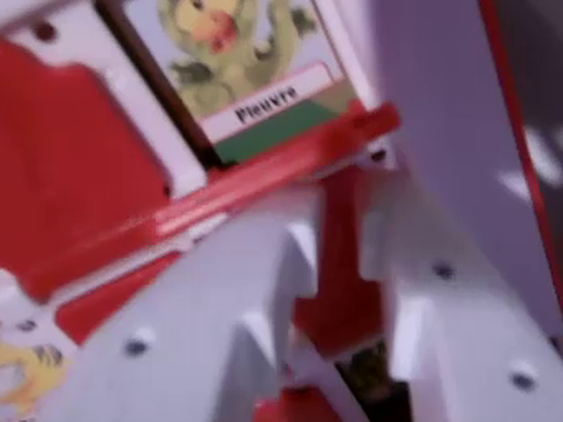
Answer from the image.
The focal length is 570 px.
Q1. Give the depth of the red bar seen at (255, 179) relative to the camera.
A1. ~8.4 centimetres

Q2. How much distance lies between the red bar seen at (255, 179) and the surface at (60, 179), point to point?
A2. ~2.7 centimetres

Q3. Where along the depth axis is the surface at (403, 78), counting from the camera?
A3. ~7.9 centimetres

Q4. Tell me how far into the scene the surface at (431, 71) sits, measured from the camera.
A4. ~7.9 centimetres

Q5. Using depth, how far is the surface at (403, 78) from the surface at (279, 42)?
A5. ~1.8 centimetres

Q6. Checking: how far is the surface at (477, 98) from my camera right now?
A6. ~8.3 centimetres

